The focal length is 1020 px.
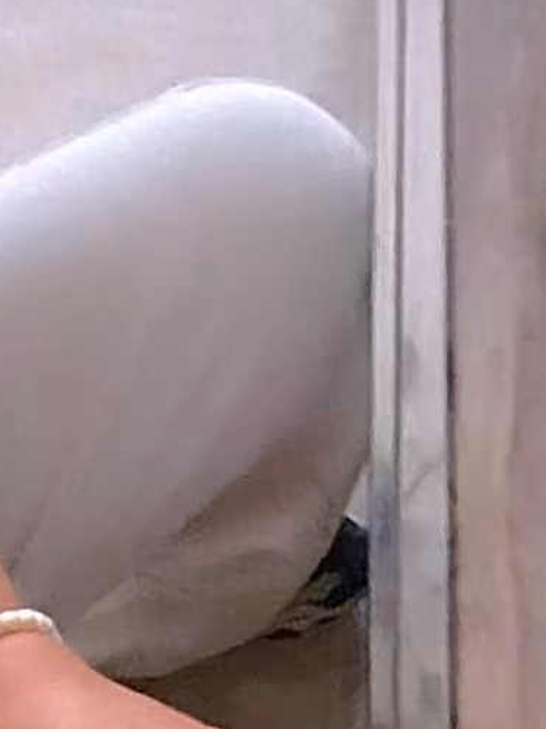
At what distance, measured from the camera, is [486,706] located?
0.294 metres

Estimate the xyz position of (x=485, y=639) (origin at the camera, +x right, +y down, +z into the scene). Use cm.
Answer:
(6.5, 8.4, 30.0)

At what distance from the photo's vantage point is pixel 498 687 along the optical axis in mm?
295

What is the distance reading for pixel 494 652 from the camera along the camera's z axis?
0.298 m

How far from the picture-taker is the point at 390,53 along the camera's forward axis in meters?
0.389

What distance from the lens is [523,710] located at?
0.292 meters

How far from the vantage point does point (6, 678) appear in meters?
0.224

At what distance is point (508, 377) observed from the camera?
332 mm

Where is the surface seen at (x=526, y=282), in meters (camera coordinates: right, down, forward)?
(0.085, -0.027, 0.342)

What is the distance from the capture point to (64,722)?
217 millimetres

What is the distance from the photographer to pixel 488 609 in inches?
11.91
